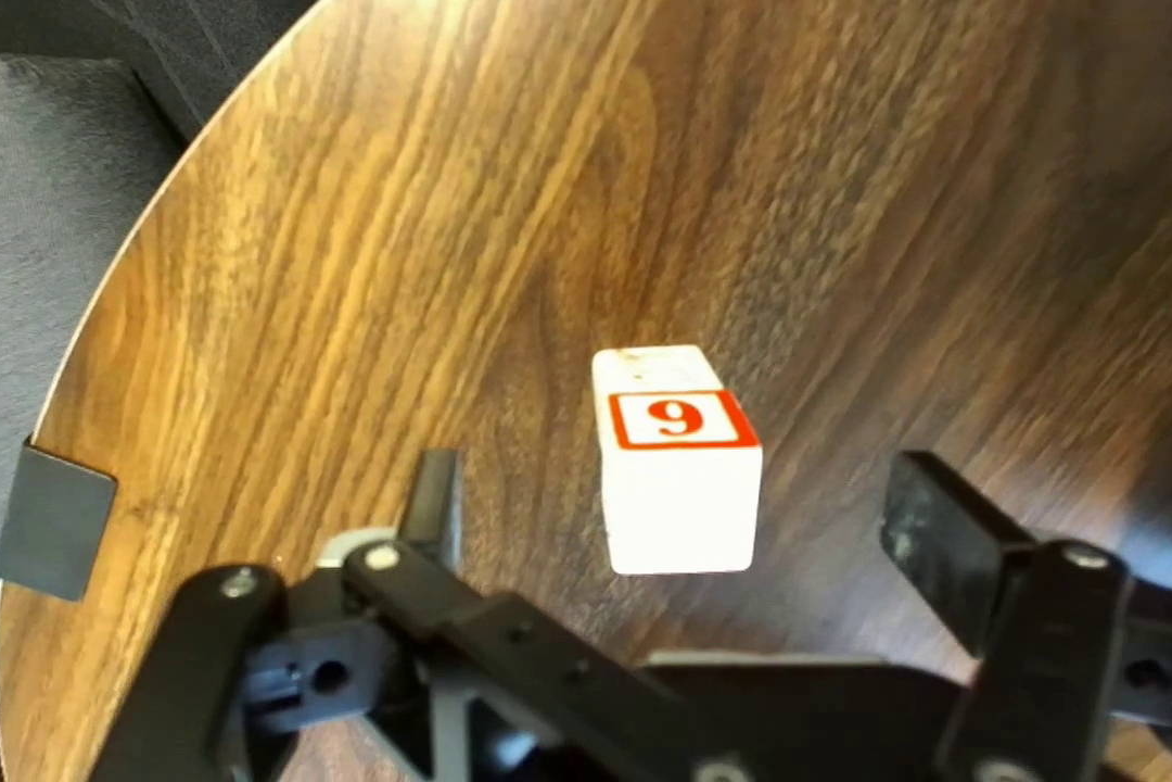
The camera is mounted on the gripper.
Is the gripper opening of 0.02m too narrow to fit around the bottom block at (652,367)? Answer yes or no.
Yes.
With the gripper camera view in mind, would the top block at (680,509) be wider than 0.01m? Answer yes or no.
Yes.
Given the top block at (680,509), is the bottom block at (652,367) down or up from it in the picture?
Up.
